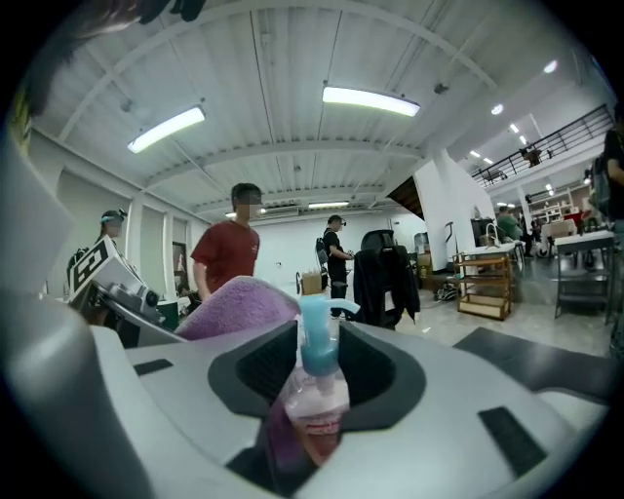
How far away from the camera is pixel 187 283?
348.9 centimetres

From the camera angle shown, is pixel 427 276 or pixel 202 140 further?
pixel 427 276

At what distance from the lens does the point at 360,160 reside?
2.791 metres

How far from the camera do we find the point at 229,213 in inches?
152.53

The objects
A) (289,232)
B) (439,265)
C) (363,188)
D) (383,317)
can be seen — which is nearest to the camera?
(383,317)

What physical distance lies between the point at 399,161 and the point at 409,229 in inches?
99.52

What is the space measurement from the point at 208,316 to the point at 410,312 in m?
1.493

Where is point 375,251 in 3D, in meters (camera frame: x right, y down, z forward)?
(0.457, 0.012, 1.072)

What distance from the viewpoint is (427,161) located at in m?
2.359

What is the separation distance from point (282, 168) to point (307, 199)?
1.519m

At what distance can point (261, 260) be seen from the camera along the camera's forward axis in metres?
4.470

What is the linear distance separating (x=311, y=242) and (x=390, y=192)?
283.9cm

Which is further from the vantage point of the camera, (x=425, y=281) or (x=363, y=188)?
(x=363, y=188)

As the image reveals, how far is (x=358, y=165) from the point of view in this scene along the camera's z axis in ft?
9.753

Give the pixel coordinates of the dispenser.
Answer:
(314,395)

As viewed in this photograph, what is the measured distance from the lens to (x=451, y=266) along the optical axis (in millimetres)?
2372

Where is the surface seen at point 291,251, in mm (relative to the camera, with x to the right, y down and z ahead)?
(-767, 51, 4532)

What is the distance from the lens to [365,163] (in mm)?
2913
